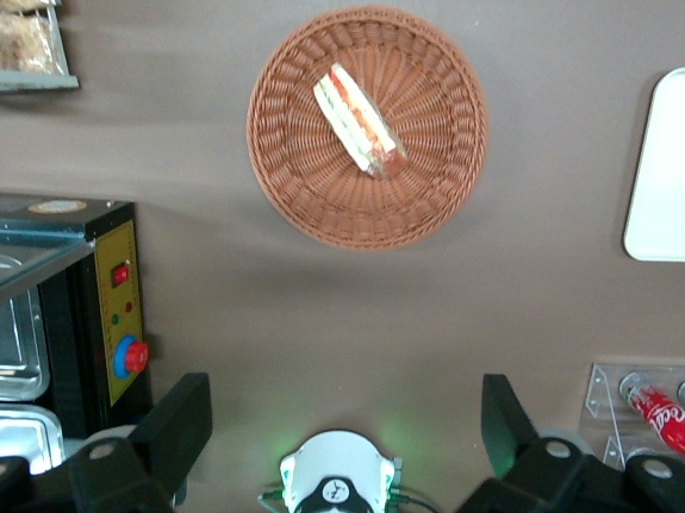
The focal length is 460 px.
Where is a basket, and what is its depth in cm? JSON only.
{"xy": [422, 83], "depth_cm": 58.7}
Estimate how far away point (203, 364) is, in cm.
71.0
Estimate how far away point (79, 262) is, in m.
0.522
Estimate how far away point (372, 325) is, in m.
0.699
